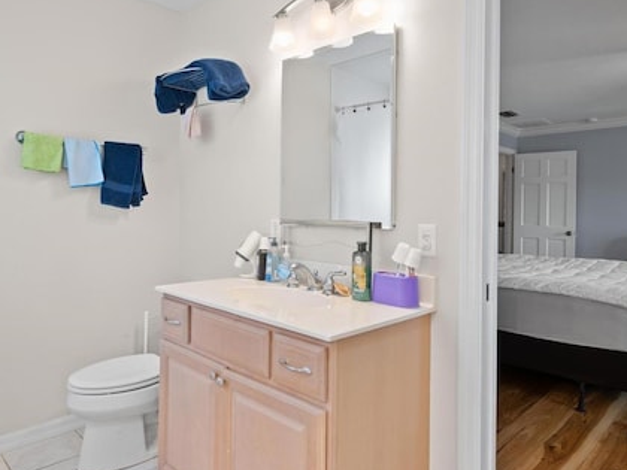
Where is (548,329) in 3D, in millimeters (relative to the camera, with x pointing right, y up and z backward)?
(1453, -577, -3032)

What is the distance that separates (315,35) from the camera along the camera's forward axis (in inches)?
79.5

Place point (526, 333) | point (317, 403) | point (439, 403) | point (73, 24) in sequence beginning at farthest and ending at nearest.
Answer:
1. point (526, 333)
2. point (73, 24)
3. point (439, 403)
4. point (317, 403)

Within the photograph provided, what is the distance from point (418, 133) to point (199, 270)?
5.34 feet

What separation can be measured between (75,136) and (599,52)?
3662mm

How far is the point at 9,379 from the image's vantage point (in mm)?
2302

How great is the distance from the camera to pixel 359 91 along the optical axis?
1.93 meters

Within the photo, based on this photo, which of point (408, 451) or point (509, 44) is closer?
point (408, 451)

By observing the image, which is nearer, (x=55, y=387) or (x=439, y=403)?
(x=439, y=403)

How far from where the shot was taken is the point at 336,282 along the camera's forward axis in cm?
195

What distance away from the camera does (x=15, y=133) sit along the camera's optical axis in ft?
7.37

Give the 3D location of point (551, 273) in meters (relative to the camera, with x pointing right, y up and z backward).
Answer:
(1.70, -0.27, -3.49)

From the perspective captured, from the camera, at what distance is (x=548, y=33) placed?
316 cm

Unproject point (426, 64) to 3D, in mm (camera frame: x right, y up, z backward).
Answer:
(408, 623, -1696)

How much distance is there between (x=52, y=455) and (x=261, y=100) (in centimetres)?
204

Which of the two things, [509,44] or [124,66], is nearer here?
[124,66]

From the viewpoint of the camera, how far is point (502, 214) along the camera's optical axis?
6909 mm

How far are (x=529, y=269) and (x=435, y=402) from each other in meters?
2.34

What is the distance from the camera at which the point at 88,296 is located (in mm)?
2559

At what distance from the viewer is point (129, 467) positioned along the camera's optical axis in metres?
2.19

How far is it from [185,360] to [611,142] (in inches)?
245

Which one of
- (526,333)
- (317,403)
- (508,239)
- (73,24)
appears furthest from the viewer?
(508,239)

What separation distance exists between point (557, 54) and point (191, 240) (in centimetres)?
304
